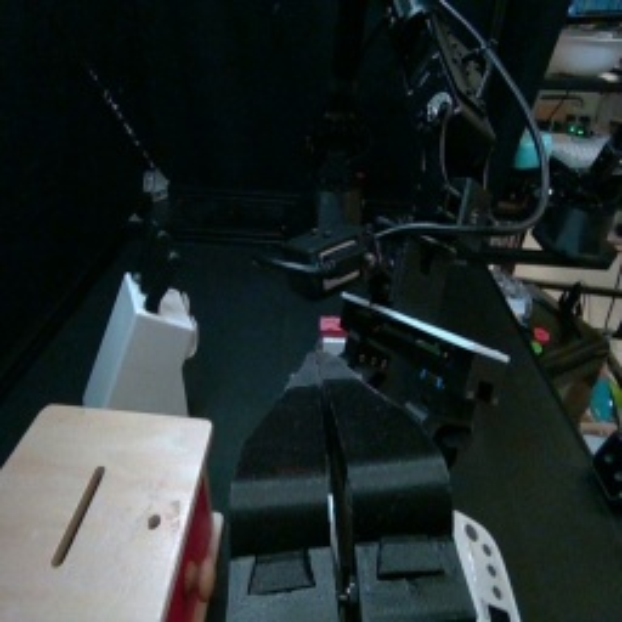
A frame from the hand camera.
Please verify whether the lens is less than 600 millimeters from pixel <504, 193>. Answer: No.
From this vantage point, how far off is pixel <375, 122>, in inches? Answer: 34.4
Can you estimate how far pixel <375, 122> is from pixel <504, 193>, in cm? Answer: 36.1
